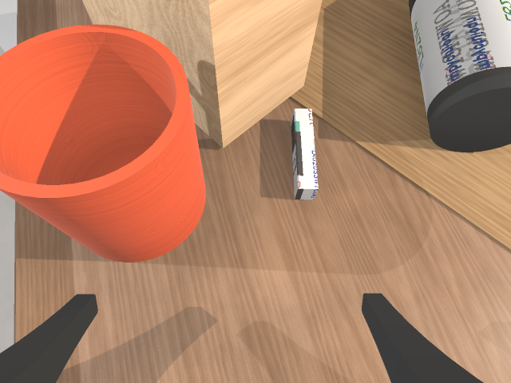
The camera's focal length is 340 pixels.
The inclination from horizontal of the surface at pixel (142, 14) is 90°.
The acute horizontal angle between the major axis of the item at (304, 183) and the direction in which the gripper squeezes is 89°.
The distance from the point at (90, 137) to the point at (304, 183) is 13.1 centimetres.
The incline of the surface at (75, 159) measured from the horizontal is 89°.
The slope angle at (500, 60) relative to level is 13°.
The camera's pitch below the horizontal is 63°.
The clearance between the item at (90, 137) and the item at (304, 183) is 5.6 centimetres.
